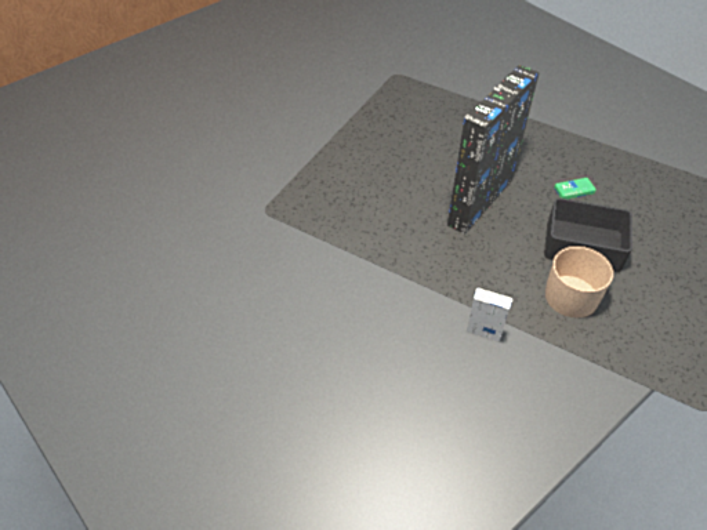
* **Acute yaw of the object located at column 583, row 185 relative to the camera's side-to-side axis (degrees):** 15 degrees
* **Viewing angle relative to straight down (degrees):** 40 degrees
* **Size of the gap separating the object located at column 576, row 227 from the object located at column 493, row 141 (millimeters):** 83 mm
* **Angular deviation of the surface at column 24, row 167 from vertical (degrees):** 90 degrees
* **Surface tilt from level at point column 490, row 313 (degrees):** 90 degrees
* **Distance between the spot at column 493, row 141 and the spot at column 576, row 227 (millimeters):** 205 mm
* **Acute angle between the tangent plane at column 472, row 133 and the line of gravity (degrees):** 0 degrees
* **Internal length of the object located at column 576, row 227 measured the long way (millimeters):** 101 mm
